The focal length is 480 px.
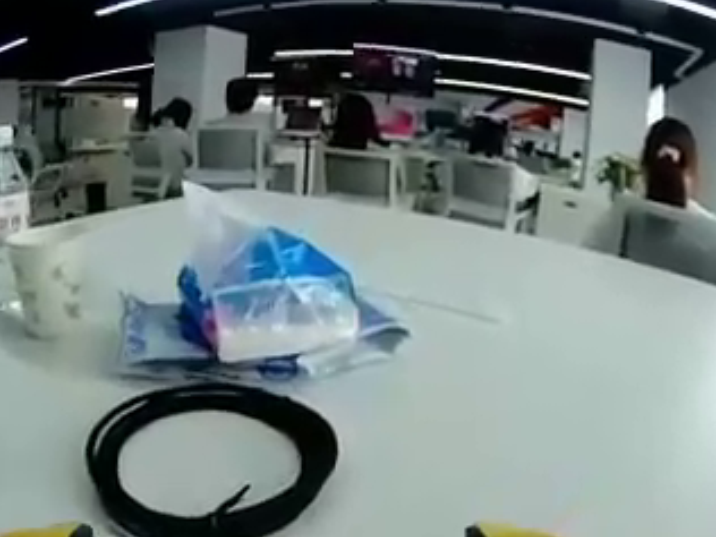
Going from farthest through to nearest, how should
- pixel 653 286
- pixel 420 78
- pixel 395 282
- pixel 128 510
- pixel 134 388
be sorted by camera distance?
pixel 420 78, pixel 653 286, pixel 395 282, pixel 134 388, pixel 128 510

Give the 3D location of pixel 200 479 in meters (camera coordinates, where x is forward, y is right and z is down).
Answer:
(0.213, -0.076, 0.105)

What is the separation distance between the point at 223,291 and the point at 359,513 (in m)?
0.16

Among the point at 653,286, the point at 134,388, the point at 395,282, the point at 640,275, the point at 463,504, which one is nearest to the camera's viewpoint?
the point at 463,504

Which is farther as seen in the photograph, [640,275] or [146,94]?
[146,94]

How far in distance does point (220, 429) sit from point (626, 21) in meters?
5.91

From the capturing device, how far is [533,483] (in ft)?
0.78

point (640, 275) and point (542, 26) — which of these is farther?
point (542, 26)

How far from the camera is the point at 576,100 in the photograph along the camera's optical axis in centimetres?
499.5

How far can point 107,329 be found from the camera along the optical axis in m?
0.36

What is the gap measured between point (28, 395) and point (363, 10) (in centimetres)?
574.4

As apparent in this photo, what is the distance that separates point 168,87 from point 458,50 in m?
3.29

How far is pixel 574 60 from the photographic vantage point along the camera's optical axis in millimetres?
4859

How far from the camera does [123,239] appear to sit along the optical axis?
66.1cm

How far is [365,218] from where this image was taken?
969 millimetres

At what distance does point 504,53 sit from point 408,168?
2949 millimetres

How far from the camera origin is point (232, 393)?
0.921ft

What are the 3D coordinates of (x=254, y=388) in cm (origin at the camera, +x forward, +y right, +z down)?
(28.4, -6.3, 7.4)

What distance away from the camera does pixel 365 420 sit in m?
0.29

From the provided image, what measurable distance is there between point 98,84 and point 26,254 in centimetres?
564.6

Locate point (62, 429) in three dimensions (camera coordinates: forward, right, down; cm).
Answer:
(22.7, -16.9, 9.2)

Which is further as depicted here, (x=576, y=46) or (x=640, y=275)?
(x=576, y=46)

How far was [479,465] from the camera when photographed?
0.825 feet
